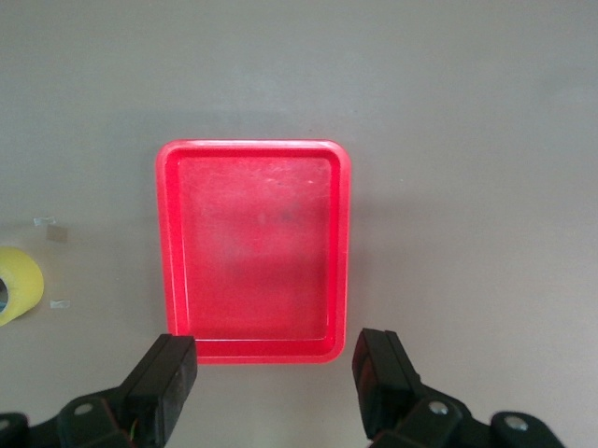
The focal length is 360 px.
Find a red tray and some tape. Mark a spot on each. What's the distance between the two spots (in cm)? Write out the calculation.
Red tray: at (254, 212), depth ≈ 53.3 cm
Tape: at (21, 279), depth ≈ 51.0 cm
Offset across the image ≈ 34.3 cm
Depth offset = 53.3 − 51.0 = 2.3 cm
Distance = √(offset across the image² + depth offset²) = √(34.3² + 2.3²) = 34.4 cm
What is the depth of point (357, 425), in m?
0.613
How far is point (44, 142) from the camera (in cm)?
50.7
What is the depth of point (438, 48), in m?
0.491
